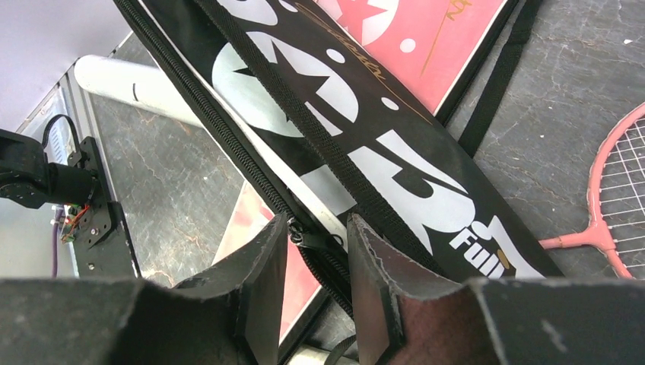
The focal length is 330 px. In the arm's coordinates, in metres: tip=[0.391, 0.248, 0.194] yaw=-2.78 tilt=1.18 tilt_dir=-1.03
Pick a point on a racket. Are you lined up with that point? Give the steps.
Racket: pixel (614, 232)
Spot straight below the gripper: (328, 223)
Error right in the image ≈ 0.160 m
Error up in the image ≈ 0.004 m
Image right, in the arm's axes = (cos(yaw), sin(yaw)) = (cos(-2.78), sin(-2.78)) = (-0.935, -0.354)
Image up, in the arm's axes = (-sin(yaw), cos(yaw)) = (0.354, -0.935)
Move = error right * image right + error up * image up = 0.160 * (-0.935, -0.354) + 0.004 * (0.354, -0.935) = (-0.148, -0.060) m
Target = tip + move = (0.391, 0.248) + (-0.148, -0.060) = (0.243, 0.188) m
Distance to move = sqrt((-0.148)^2 + (-0.060)^2) = 0.160 m
Lined up (within 0.02 m)? 0.160 >= 0.02, so no
